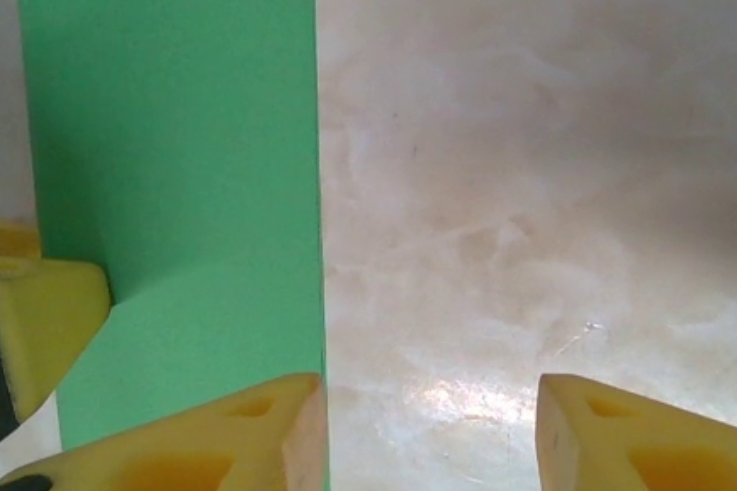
how do i move the hand so it points straight at the green paper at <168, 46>, left/right and up/down
Answer in centimeters. Digits only. Count right and down as positive.
Answer:
-6.7, -2.3
Robot self-check: advance 20 cm in gripper direction; still short of the green paper?
Answer:
no
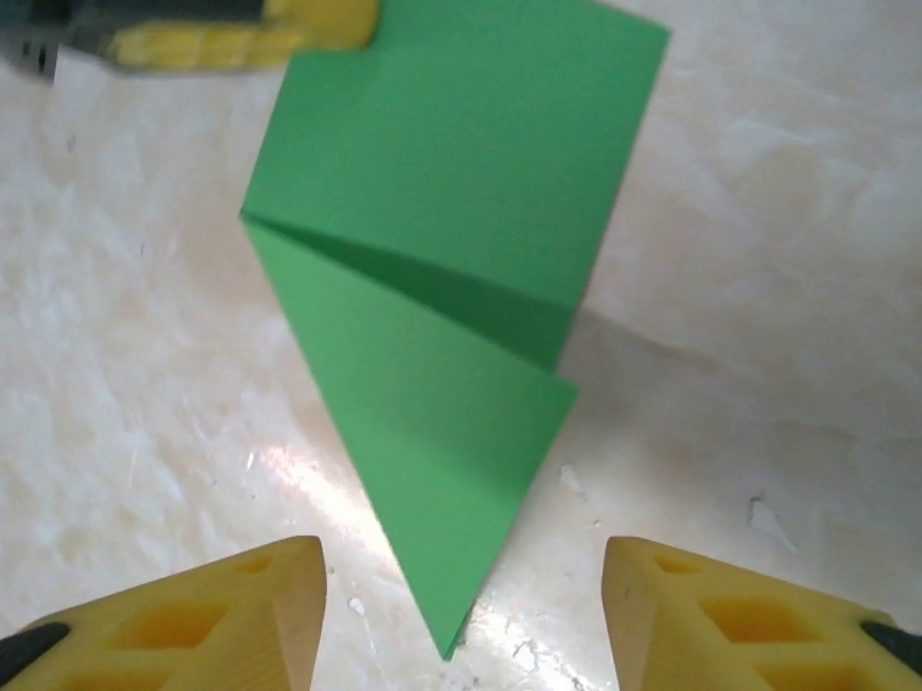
how do i move the hand so it points straight at the paper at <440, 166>, left/right and up/down
Answer in centimeters. Digits only. Positive means right and down.
Answer:
-0.6, -4.9
Robot self-check: advance 4.8 cm in gripper direction; still short of the paper?
Answer:
yes
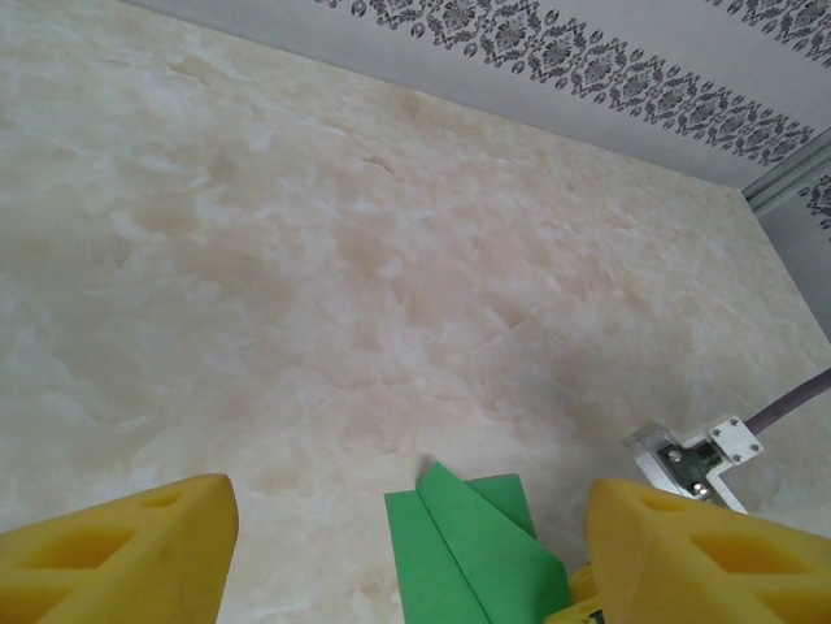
how do i move the hand so it points straight at the green paper at <517, 581>, left/right and up/down
Answer in centimeters. Digits only. Use signs: + is right and down.
Answer:
6.1, 19.0
Robot self-check: advance 8.5 cm in gripper direction; still short of the green paper at <517, 581>?
Answer:
yes
